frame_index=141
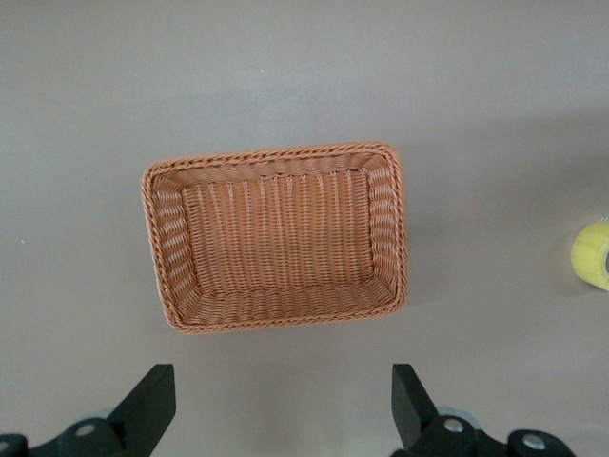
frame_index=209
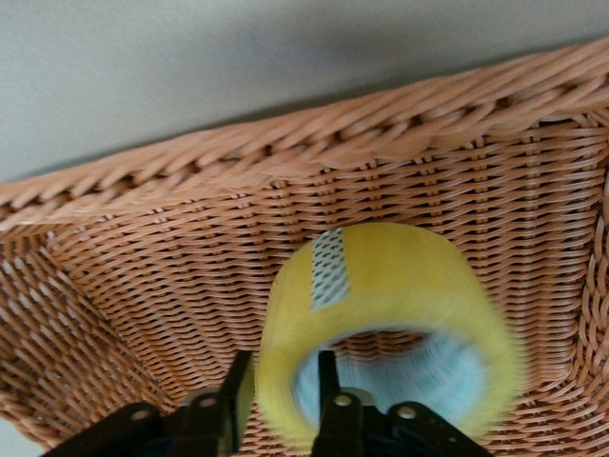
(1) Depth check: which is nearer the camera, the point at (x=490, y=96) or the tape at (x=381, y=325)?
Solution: the point at (x=490, y=96)
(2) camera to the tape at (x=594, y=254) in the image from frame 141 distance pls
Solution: 53.7 cm
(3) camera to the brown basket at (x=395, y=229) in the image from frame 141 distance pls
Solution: 49.4 cm
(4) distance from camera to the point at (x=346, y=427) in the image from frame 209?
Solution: 9.8 cm
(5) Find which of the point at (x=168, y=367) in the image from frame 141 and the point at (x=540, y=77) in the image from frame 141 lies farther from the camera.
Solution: the point at (x=540, y=77) in the image from frame 141
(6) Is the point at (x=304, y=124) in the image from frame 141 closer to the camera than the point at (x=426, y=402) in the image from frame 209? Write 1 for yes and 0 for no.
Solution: 0
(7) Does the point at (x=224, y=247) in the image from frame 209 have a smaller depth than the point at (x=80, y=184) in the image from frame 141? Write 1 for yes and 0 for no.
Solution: 1
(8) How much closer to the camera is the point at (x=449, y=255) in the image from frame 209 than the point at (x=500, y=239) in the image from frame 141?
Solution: 42.0 cm
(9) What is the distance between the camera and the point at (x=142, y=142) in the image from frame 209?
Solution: 16.9 cm
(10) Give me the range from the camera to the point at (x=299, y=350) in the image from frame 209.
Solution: 14.0 cm
